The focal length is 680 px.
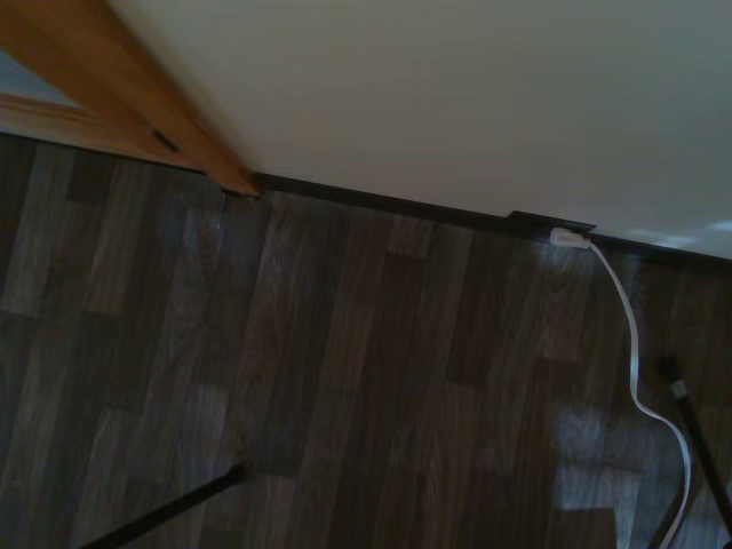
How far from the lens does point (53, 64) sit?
72.1cm

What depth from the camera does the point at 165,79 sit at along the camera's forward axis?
71.3 centimetres

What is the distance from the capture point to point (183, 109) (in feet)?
2.597

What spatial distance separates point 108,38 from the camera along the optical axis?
58.4 centimetres

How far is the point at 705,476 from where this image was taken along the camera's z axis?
121.5 cm

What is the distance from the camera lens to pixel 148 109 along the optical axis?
0.793 m

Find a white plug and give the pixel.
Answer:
(569,239)

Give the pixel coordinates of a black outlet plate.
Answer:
[549, 223]

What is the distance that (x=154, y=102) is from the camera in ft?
2.491
